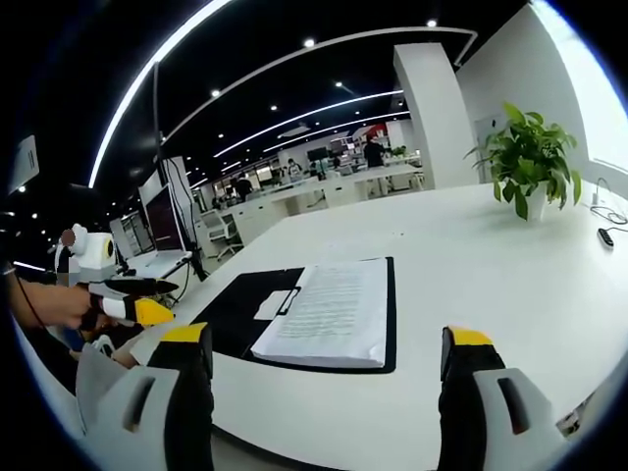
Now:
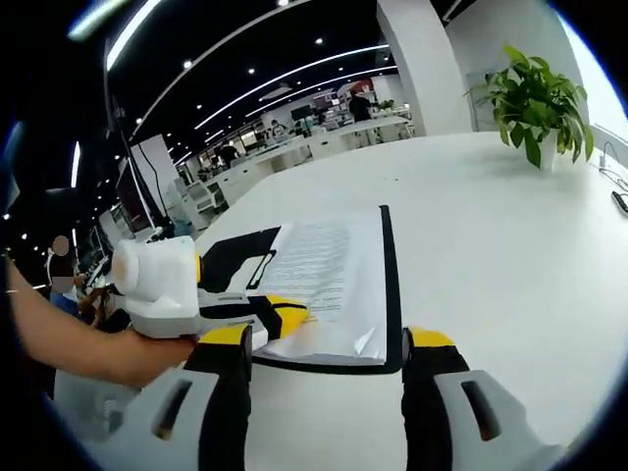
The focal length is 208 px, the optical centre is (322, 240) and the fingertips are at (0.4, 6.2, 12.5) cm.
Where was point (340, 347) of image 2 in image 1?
[352, 354]
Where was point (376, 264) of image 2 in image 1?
[381, 300]
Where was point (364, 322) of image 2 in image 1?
[370, 338]
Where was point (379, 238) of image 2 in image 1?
[384, 282]
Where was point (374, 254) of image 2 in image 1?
[380, 293]
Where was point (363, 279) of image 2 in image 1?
[371, 310]
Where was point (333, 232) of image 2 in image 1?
[347, 275]
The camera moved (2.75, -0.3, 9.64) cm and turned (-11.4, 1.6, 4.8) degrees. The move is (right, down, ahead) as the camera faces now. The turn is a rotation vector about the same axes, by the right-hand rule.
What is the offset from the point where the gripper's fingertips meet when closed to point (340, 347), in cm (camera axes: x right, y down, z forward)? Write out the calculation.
Same point in image 1: (352, 354)
Lens distortion: too large to triangulate
Estimated depth: about 17.6 cm
Right of the camera: about 1.8 cm
Down from the camera: about 10.1 cm
Offset = (right, down, depth) - fingertips = (1.8, 10.1, 17.6) - (0.4, 6.2, 12.5) = (1.4, 3.9, 5.1) cm
Is that point where the fingertips would close? no
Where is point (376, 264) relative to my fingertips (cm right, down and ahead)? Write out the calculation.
Same point in image 1: (381, 300)
Lens distortion: too large to triangulate
Estimated depth: about 26.1 cm
Right of the camera: about 7.0 cm
Down from the camera: about 3.1 cm
Offset = (right, down, depth) - fingertips = (7.0, 3.1, 26.1) - (0.4, 6.2, 12.5) = (6.6, -3.1, 13.6) cm
Is that point where the fingertips would close? no
